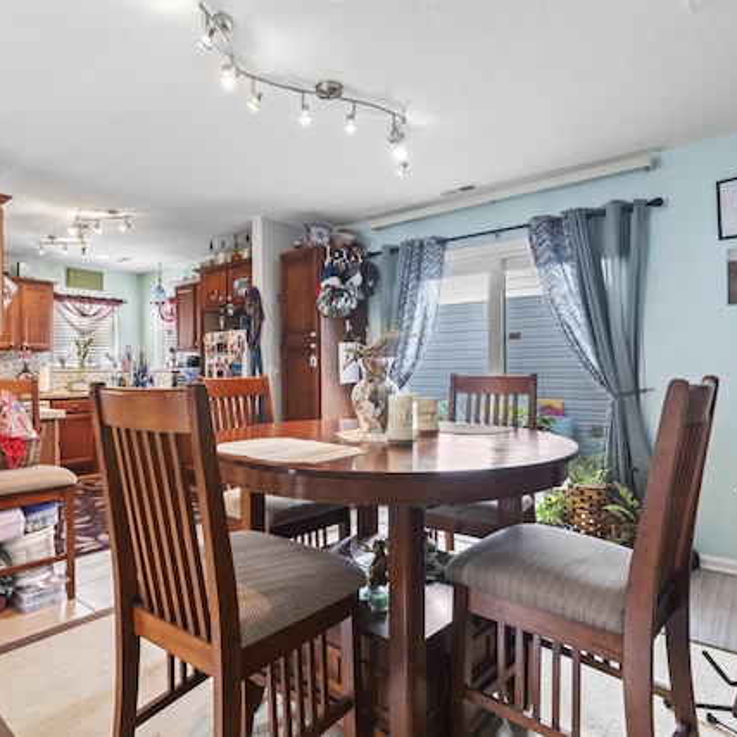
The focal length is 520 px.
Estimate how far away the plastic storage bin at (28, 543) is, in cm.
253.1
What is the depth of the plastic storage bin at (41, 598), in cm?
252.3
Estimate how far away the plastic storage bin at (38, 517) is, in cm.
259.6
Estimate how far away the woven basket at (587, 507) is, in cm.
295.7
